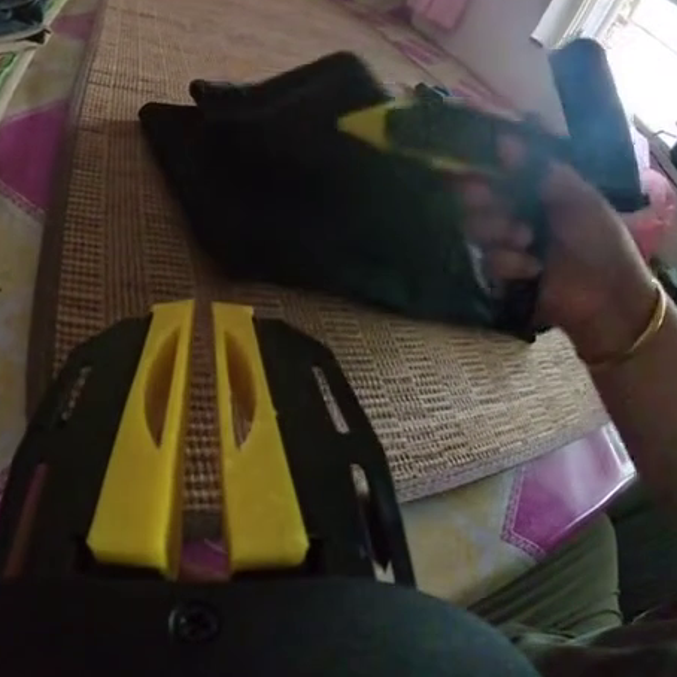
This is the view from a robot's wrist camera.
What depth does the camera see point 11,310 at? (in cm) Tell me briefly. In this image, the depth of point 11,310 is roughly 21.2 cm.
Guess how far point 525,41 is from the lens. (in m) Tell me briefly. Point 525,41 has a depth from the camera of 1.443 m.
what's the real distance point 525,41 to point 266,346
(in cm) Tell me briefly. The distance separating point 525,41 and point 266,346 is roughly 197.3 cm.
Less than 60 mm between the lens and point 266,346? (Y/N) N
